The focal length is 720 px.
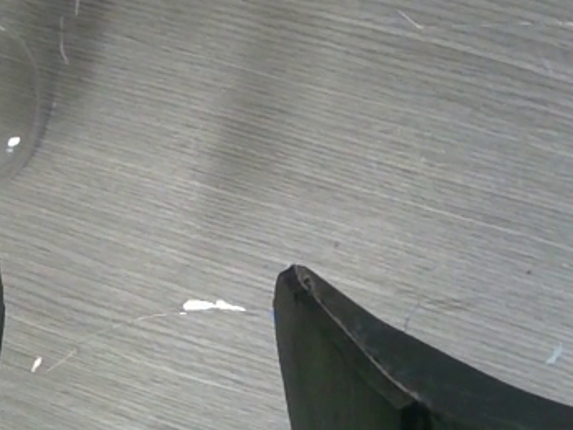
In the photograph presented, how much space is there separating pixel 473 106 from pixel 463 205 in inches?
1.60

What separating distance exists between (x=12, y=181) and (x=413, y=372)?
26.3 cm

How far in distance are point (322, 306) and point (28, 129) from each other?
9.13 inches

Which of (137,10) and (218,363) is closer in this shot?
(137,10)

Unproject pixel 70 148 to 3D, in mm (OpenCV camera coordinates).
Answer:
(-97, -30, 309)

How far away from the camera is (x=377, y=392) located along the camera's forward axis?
0.288 feet

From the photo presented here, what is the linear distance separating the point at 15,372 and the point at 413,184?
202mm

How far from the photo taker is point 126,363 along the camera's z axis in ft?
1.07

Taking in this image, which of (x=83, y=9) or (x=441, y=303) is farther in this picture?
(x=441, y=303)

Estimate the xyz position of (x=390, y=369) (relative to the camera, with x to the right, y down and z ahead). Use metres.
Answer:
(0.012, 0.019, 0.092)

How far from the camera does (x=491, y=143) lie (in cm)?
30.8

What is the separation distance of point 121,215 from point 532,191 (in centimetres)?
17.2

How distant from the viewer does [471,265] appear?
31.7 centimetres

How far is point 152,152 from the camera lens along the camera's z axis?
309 mm

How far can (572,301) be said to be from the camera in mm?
319

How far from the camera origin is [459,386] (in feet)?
0.29

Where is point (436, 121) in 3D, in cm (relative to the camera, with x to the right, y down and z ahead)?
(5.9, -3.8, 30.6)

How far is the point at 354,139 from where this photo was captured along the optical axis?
1.010ft

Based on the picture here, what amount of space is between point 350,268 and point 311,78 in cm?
8.3

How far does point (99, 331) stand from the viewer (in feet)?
1.06
